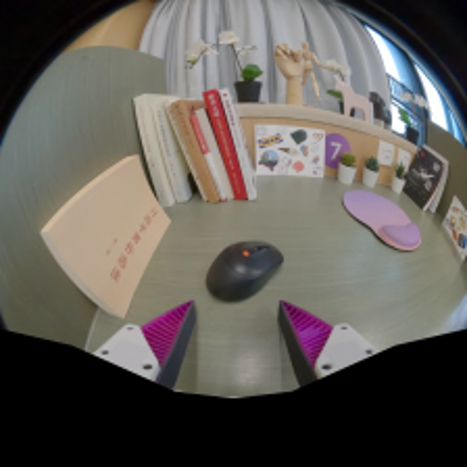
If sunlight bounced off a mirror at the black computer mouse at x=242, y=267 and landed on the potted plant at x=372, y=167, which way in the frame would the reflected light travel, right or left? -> right
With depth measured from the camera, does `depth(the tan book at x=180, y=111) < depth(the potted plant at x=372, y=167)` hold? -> yes
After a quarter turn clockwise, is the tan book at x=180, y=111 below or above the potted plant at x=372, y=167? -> above
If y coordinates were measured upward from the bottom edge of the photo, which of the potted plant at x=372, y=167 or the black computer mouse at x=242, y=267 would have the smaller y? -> the black computer mouse
